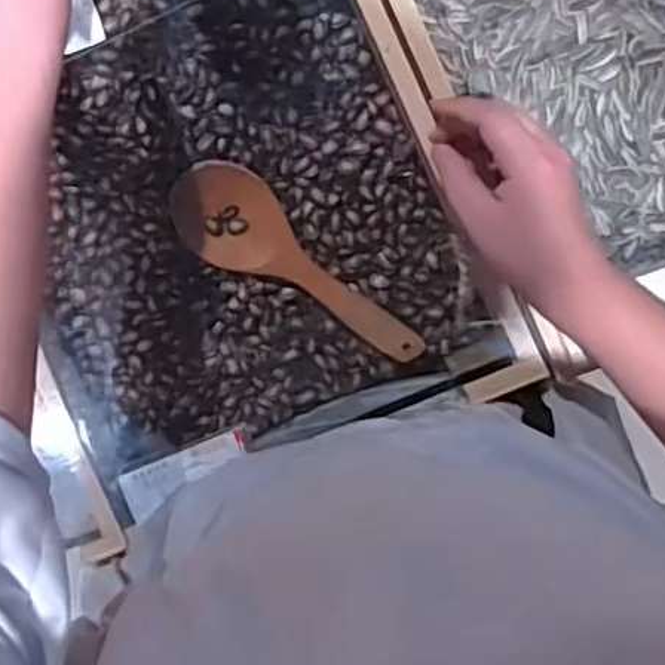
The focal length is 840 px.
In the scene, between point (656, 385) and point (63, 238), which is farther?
point (63, 238)

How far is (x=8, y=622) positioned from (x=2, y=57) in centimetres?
25.6

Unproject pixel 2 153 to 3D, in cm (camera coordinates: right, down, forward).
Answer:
(-16.0, -8.6, 38.3)

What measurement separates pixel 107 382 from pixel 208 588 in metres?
0.261

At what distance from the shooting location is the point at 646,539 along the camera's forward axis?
39.8 centimetres

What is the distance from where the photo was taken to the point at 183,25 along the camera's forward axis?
582mm

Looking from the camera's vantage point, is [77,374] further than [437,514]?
Yes

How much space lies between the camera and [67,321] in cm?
63.5

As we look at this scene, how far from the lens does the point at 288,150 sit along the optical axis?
0.618 meters

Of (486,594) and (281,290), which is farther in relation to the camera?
(281,290)

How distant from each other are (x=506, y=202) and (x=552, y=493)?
166 millimetres

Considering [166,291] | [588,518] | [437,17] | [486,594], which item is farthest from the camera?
[166,291]

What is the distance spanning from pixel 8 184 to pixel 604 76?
0.425m

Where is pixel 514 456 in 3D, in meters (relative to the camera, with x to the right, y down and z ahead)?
(0.096, 0.063, 0.485)

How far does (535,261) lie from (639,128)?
0.169 meters

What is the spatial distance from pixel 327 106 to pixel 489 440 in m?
0.266

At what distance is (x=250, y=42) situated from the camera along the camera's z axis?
1.943ft

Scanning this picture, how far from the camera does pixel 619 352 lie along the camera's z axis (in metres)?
0.495

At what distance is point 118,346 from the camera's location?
64.8 cm

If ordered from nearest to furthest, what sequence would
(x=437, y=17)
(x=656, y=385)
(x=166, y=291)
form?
(x=656, y=385) < (x=437, y=17) < (x=166, y=291)

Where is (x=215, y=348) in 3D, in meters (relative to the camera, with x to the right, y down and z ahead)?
(-0.093, 0.009, 0.665)

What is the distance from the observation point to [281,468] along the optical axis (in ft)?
1.841

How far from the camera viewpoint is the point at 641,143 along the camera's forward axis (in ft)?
1.985
